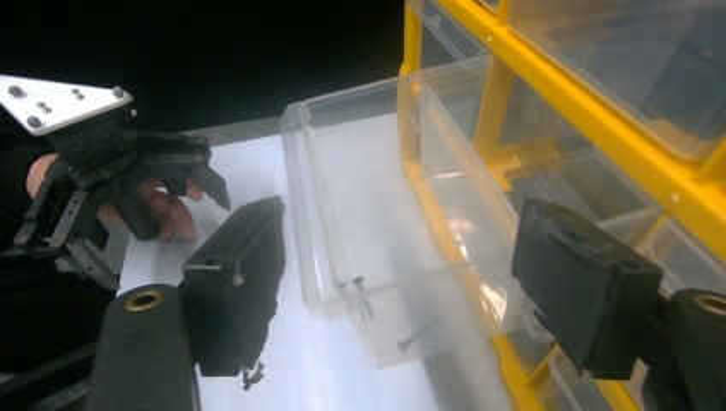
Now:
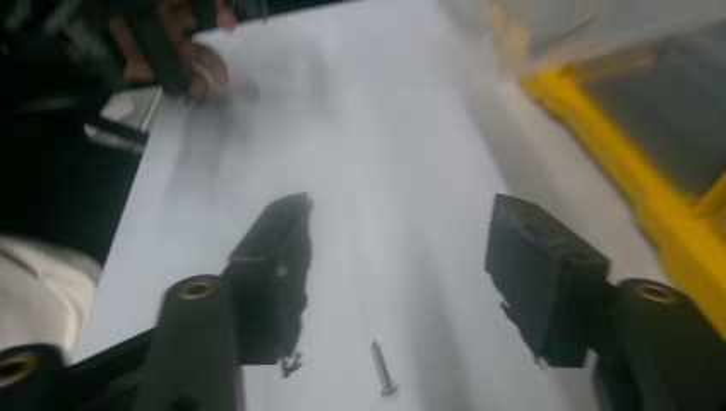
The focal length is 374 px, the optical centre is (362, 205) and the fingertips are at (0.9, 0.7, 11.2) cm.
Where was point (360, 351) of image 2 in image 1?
out of view
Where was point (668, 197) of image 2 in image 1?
[514, 367]
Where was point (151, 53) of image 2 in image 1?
[129, 216]
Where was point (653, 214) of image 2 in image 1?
[506, 378]
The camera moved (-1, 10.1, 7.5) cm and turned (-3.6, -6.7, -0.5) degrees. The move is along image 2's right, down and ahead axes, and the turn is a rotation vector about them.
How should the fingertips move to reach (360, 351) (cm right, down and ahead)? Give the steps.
Match in image 1: out of view, so can't triangulate
Depth by eye ≈ 17.8 cm
Right of the camera = (x - centre x) * depth / focal length = (360 - 362) * 17.8 / 374 = -0.1 cm
Down from the camera = (y - centre y) * depth / focal length = (351 - 205) * 17.8 / 374 = 6.9 cm
Offset = (right, down, depth) - fingertips = (-0.1, 6.9, 17.8) - (0.9, 0.7, 11.2) = (-1.0, 6.2, 6.6) cm
Would closing now pinch that exact spot? no
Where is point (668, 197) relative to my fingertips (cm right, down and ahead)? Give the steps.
Match in image 1: (514, 367)
Lens distortion: small
Corrected for the turn = (514, 367) rotated by (3.6, 6.7, 0.5) degrees = (562, 349)
Disparity in y = 349 - 197 = 152 px
Pixels from centre = 349 - 205 = 144 px
Depth = (focal length * move down - pixels from centre * move ahead) / disparity = (374 * 10.1 - 144 * 7.5) / 152 = (3777.4 - 1080) / 152 = 2697.4 / 152 = 17.7 cm
Right of the camera ≈ 14.7 cm
Down from the camera ≈ -0.4 cm
Offset = (right, down, depth) - fingertips = (14.7, -0.4, 17.7) - (0.9, 0.7, 11.2) = (13.8, -1.1, 6.5) cm
Would closing now pinch that exact spot? no
